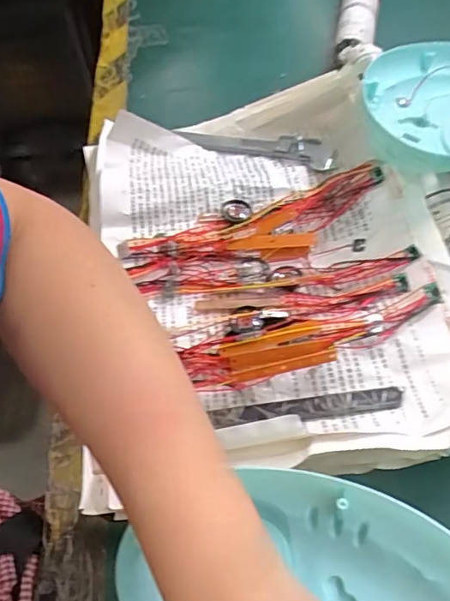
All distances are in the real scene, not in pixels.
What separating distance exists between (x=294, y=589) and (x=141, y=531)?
68 mm

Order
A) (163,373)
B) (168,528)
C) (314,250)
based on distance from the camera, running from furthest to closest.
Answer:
(314,250), (163,373), (168,528)

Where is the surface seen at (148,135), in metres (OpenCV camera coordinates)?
(-0.074, -0.161, 0.524)

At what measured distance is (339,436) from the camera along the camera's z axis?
332 millimetres

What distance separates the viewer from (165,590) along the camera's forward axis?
0.643 feet

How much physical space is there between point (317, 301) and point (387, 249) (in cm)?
7.8

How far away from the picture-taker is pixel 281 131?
21.53 inches

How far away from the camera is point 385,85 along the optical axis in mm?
507

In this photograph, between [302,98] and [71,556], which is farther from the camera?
[302,98]

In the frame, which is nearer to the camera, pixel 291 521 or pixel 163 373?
pixel 163 373

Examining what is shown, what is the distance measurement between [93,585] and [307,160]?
412mm

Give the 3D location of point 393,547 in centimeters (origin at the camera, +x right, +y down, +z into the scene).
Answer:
(9.2, 13.5, 27.0)

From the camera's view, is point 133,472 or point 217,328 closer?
point 133,472

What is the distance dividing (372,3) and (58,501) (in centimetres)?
69.1

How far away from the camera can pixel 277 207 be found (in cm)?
48.1

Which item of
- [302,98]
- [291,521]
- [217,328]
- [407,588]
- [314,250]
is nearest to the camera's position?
[407,588]

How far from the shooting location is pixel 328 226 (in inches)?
18.40

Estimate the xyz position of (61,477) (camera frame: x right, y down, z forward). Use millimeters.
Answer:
(-120, 131, 375)

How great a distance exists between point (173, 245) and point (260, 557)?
30.9 centimetres

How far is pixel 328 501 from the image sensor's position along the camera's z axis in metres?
0.286

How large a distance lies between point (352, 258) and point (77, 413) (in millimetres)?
287

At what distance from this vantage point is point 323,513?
28.7cm

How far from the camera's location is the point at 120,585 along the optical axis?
10.05 inches
